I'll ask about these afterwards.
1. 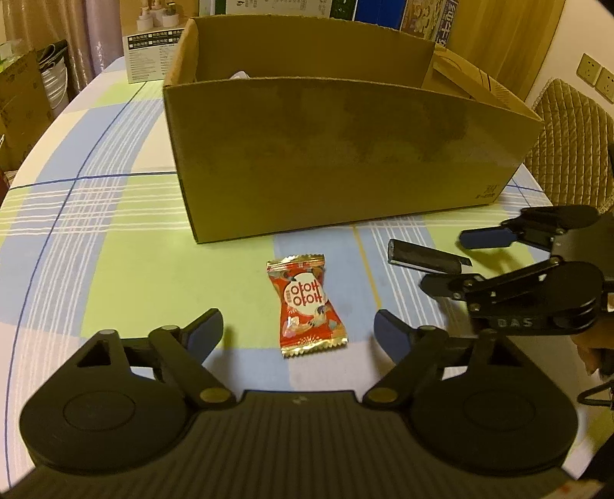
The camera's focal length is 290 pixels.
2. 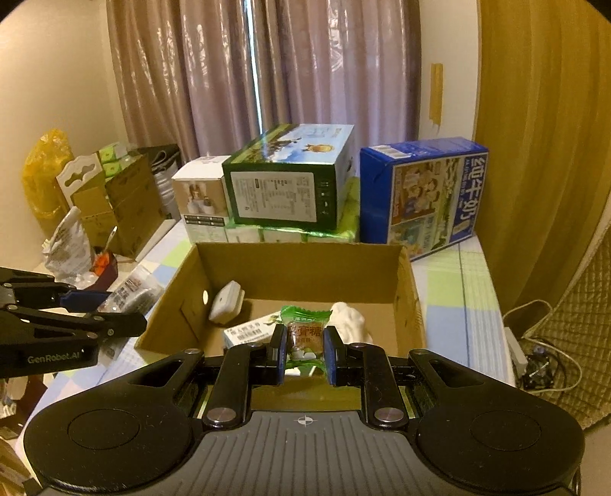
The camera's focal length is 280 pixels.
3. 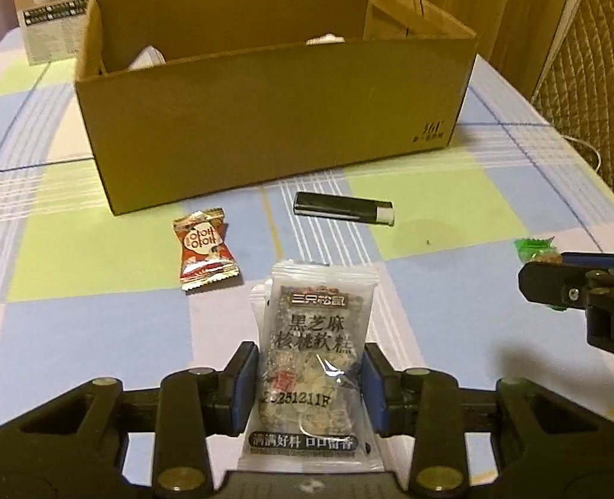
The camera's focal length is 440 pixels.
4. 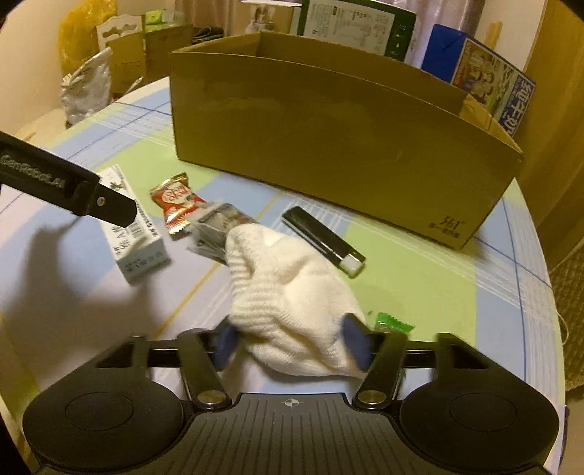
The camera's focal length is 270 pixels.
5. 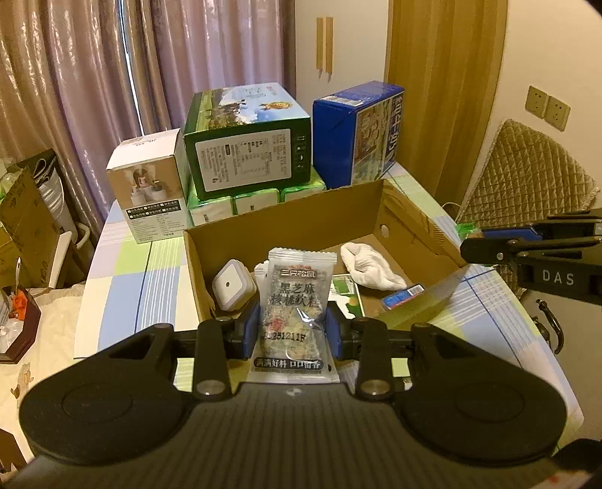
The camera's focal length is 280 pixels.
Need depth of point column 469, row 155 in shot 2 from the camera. approx. 0.464 m
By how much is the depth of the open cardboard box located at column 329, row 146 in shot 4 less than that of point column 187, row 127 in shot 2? 1.219 m
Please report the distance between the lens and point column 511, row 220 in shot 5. approx. 0.743 m
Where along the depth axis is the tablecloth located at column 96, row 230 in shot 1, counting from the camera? approx. 0.207 m
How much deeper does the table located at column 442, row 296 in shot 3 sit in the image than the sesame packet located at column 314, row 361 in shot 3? approx. 0.174 m
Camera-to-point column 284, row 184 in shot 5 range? approx. 0.490 m
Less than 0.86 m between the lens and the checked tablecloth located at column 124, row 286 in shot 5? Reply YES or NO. YES
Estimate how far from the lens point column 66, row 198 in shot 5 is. approx. 1.193 m
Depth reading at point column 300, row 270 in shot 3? approx. 0.163 m
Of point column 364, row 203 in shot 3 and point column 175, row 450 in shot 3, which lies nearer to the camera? point column 175, row 450 in shot 3
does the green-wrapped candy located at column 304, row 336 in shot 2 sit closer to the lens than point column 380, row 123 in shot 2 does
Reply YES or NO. YES
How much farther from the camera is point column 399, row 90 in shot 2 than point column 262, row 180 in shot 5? 0.665 m
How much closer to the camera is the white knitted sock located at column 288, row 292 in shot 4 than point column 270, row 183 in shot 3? 0.265 m
